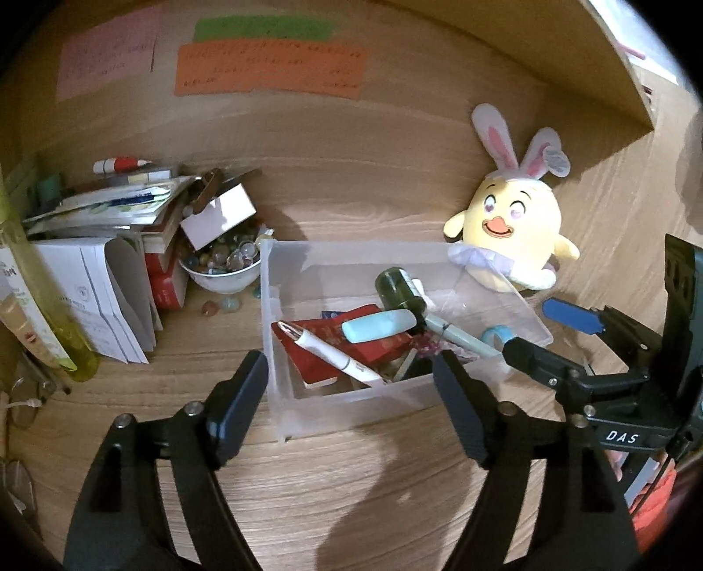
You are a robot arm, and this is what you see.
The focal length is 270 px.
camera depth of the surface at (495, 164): 37.0 cm
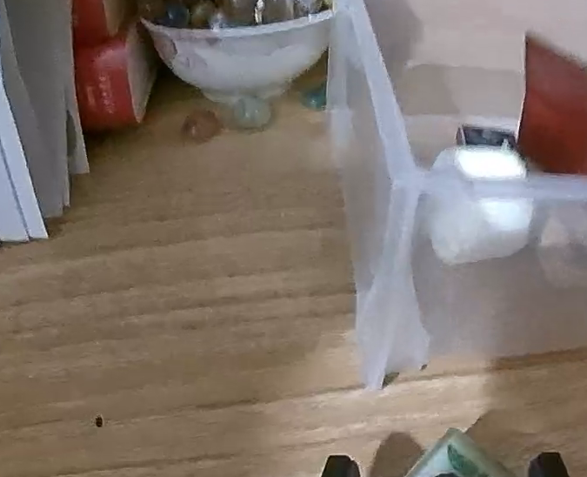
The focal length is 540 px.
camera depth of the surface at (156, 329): 17.5 cm
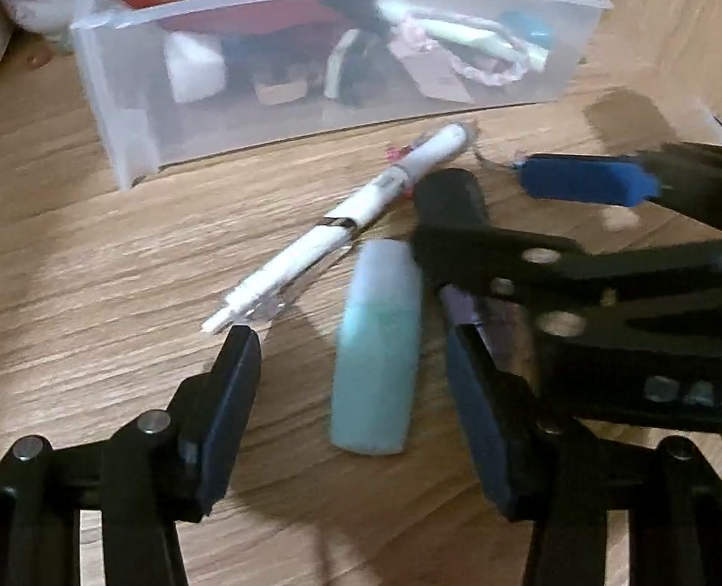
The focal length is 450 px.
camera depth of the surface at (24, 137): 17.6 cm
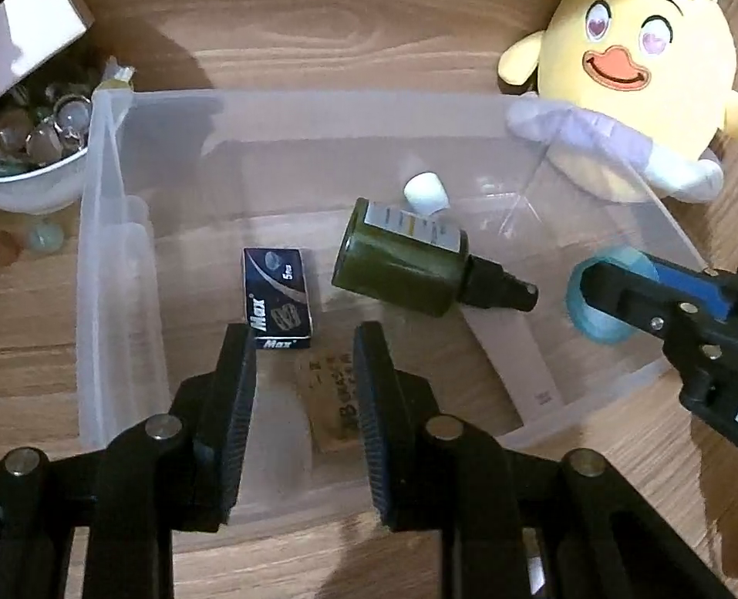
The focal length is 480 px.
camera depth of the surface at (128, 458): 6.7 cm
